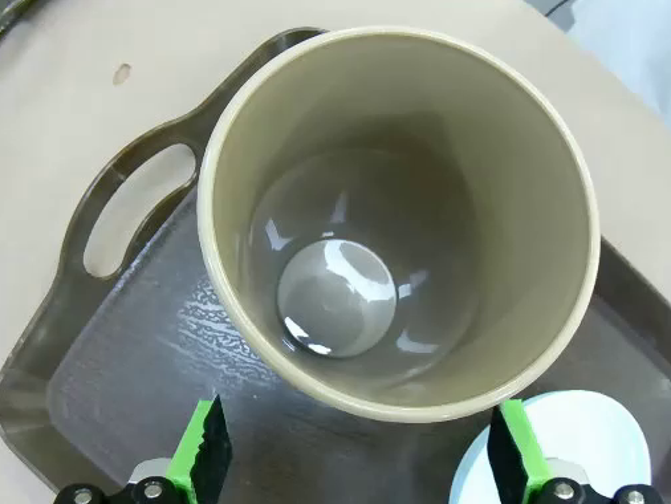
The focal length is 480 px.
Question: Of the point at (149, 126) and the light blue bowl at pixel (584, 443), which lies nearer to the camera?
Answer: the light blue bowl at pixel (584, 443)

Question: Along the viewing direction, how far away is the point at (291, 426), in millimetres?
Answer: 234 mm

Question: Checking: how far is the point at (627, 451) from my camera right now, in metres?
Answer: 0.193 m

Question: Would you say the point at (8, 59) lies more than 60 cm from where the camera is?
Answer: no

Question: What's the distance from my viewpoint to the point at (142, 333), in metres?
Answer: 0.236 m

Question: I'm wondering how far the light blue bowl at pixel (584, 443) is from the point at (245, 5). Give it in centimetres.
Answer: 32.4 cm

